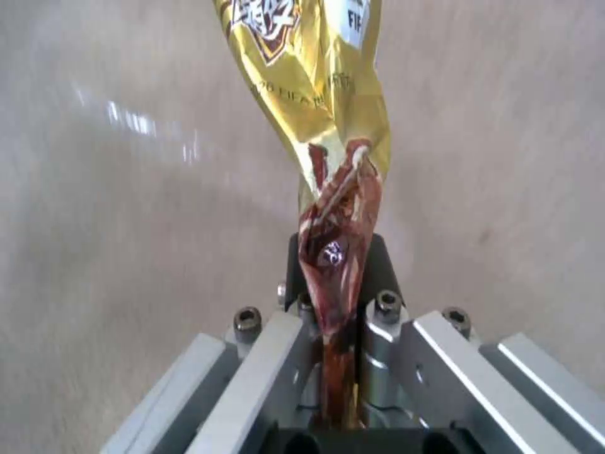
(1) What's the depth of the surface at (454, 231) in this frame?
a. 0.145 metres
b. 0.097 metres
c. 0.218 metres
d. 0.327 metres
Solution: d. 0.327 metres
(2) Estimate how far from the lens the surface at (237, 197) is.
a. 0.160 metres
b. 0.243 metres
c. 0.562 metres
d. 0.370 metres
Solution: d. 0.370 metres
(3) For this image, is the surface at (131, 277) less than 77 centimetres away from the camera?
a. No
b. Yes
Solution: b. Yes
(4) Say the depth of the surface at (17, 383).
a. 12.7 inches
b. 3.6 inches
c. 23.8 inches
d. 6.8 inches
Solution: a. 12.7 inches
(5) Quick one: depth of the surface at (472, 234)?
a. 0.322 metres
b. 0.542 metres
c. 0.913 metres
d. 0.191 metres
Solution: a. 0.322 metres
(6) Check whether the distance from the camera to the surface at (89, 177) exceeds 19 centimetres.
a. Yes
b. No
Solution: a. Yes
